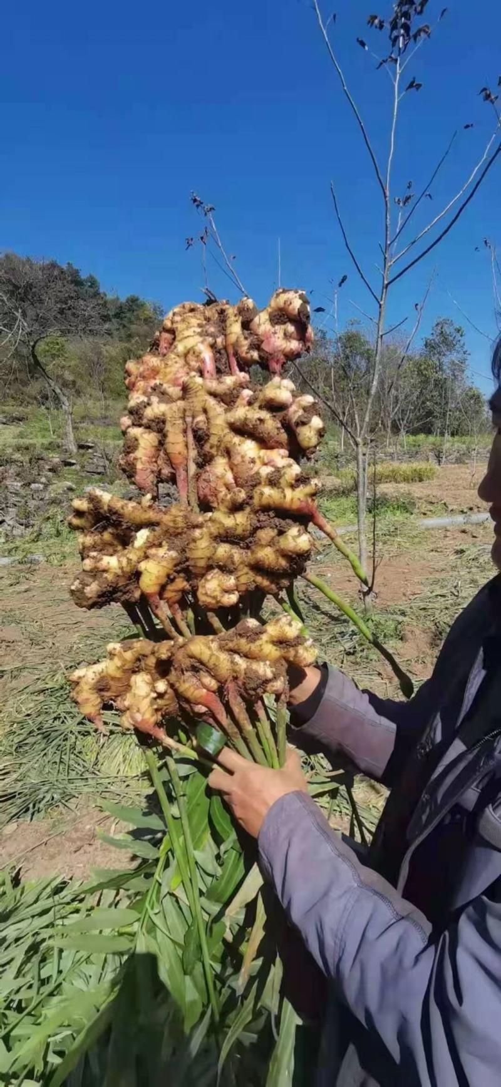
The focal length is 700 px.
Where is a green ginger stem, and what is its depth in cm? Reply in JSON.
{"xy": [184, 863], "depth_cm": 77.0}
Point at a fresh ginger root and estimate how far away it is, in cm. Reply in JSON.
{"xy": [191, 674], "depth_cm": 67.6}
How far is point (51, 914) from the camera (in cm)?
109.7
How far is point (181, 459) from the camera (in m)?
0.738
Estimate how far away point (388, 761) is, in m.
0.894
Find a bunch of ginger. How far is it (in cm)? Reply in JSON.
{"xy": [206, 522], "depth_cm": 69.5}
